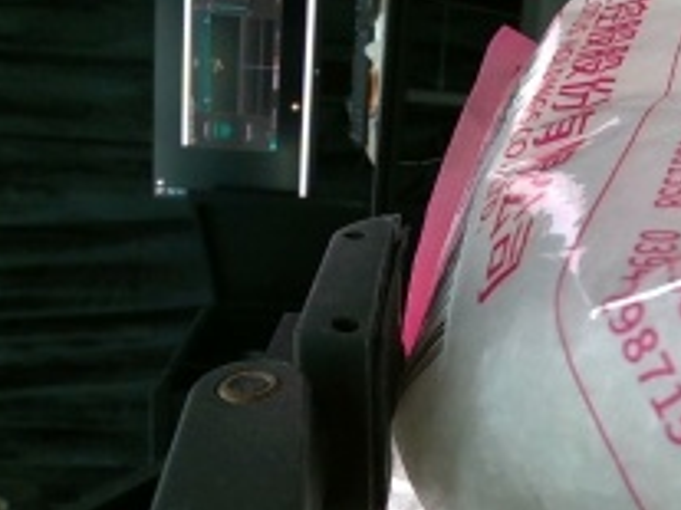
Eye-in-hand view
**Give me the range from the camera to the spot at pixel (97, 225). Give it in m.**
Looks like 2.365m.

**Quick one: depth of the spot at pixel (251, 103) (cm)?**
About 190.1cm from the camera.

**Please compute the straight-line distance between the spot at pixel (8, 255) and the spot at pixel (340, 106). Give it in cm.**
The distance is about 120.0cm.

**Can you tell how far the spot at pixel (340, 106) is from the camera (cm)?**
190.0cm, roughly.

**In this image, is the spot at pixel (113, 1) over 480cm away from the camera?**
no

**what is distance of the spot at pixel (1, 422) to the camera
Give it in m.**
That's 2.531m.

